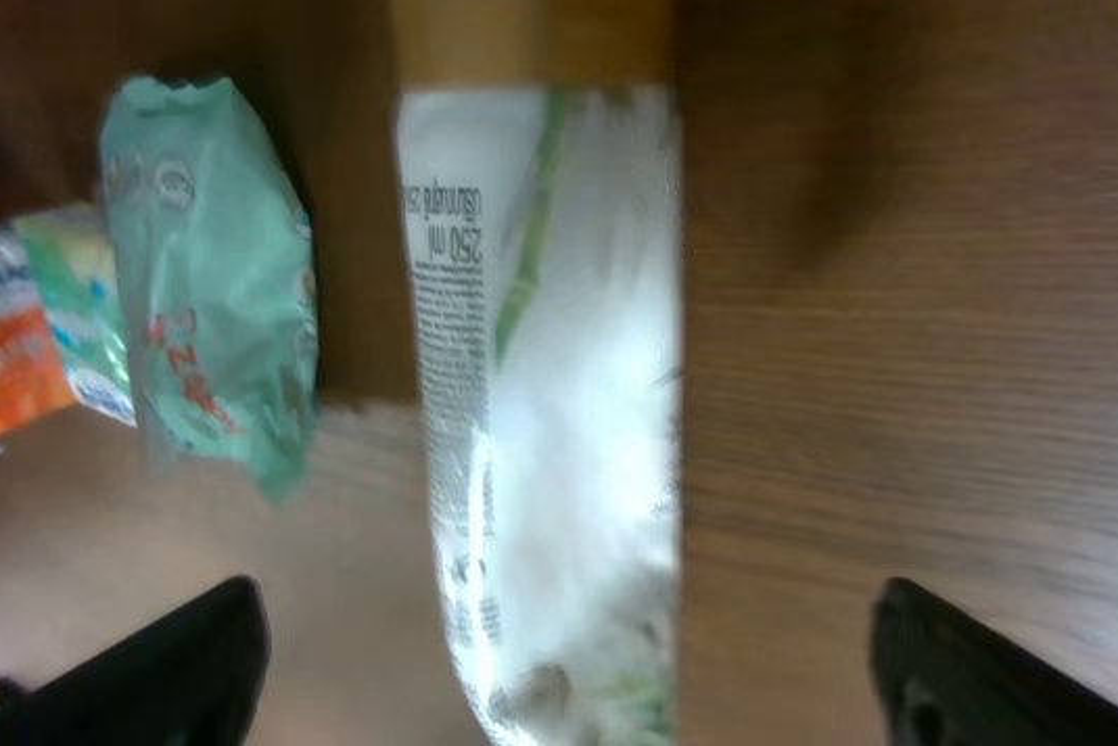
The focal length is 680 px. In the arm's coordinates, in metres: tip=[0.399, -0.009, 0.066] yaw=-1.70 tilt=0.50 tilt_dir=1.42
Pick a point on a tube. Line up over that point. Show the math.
Tube: pixel (548, 412)
Spot straight below the gripper: (717, 402)
Error right in the picture: about -0.010 m
Error up in the picture: about 0.023 m
Picture right, in the arm's axes = (cos(yaw), sin(yaw)) = (cos(-1.70), sin(-1.70)) = (-0.129, -0.992)
Picture up, in the arm's axes = (-sin(yaw), cos(yaw)) = (0.992, -0.129)
Move = error right * picture right + error up * picture up = -0.010 * (-0.129, -0.992) + 0.023 * (0.992, -0.129) = (0.024, 0.007) m
New position = tip + move = (0.399, -0.009) + (0.024, 0.007) = (0.423, -0.002) m
Distance to move = sqrt(0.024^2 + 0.007^2) = 0.025 m
Lined up before moving (within 0.02 m)? 0.025 >= 0.02, so no
